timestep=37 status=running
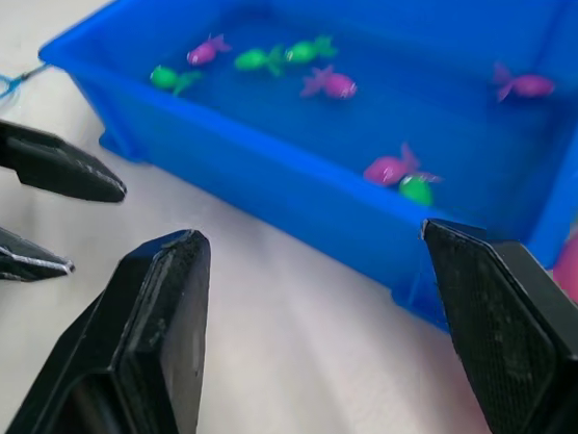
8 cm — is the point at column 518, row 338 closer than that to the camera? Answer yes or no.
yes
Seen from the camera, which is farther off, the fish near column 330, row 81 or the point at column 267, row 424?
the fish near column 330, row 81
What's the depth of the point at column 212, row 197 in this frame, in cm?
roughly 27.4 cm
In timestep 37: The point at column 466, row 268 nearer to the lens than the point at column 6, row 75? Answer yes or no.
yes
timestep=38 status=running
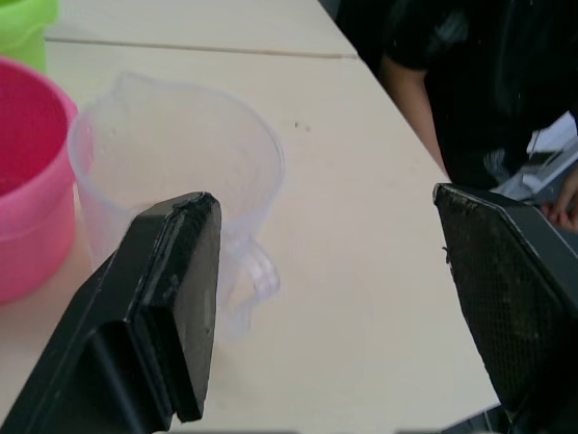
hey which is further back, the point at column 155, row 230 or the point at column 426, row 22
the point at column 426, row 22
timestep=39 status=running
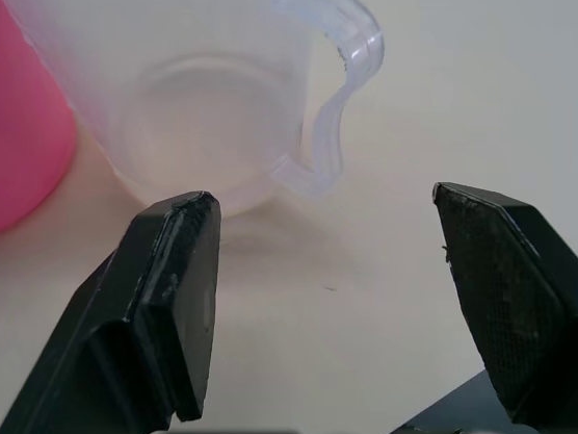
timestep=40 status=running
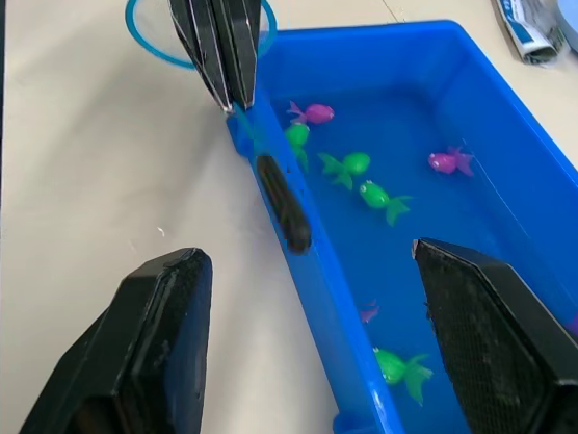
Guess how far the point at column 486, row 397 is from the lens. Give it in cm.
roughly 6.8 cm
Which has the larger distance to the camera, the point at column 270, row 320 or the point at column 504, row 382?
the point at column 270, row 320
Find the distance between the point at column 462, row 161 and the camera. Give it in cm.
roughly 33.1 cm
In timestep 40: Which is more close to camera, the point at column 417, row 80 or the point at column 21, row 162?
the point at column 21, row 162
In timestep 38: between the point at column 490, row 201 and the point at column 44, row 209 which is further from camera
the point at column 44, row 209
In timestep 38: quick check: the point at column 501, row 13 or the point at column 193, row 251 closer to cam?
the point at column 193, row 251
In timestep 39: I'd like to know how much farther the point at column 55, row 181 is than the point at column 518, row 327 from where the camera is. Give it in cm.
roughly 11.6 cm
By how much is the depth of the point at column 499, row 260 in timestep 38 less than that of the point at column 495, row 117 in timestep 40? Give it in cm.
24.1 cm
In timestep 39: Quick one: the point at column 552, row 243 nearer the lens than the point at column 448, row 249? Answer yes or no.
yes
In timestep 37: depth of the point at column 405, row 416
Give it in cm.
roughly 19.1 cm
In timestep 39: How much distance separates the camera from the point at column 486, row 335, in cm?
roughly 7.4 cm
